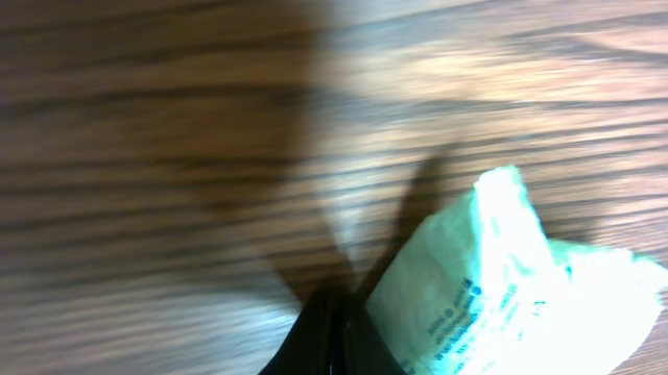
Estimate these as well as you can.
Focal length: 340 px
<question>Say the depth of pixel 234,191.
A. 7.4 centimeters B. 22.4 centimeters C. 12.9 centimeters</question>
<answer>A</answer>
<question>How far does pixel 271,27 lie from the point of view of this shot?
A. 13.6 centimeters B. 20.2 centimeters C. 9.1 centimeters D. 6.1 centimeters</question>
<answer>D</answer>
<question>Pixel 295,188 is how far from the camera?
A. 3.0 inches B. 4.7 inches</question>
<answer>A</answer>
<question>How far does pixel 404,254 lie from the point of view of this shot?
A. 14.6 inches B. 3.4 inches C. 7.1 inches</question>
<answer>B</answer>
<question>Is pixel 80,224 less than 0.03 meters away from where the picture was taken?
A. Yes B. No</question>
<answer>B</answer>
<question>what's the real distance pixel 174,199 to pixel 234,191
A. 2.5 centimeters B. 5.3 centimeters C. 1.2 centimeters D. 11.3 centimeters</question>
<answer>C</answer>
